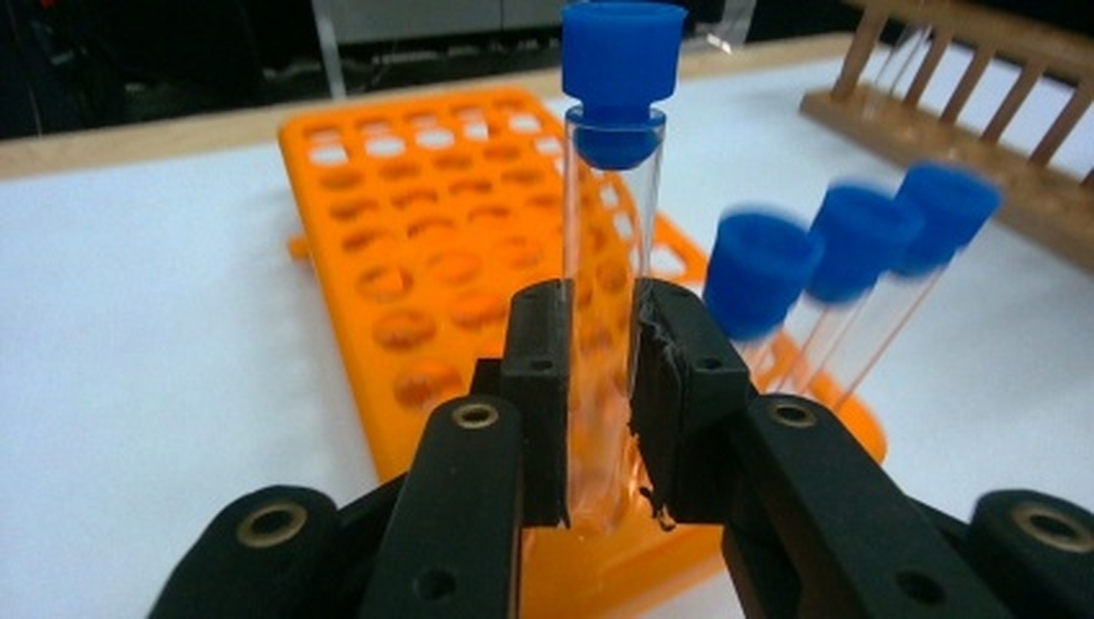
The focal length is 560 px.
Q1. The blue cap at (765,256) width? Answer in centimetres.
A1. About 1.4 cm across.

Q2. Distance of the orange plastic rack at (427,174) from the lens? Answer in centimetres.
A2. About 22.7 cm.

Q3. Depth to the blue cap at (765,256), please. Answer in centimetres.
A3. Estimated at 8.5 cm.

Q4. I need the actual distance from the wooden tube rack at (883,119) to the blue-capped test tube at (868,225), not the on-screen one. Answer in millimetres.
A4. approx 350 mm

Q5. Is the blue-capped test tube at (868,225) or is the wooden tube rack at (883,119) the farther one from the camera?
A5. I'd go with the wooden tube rack.

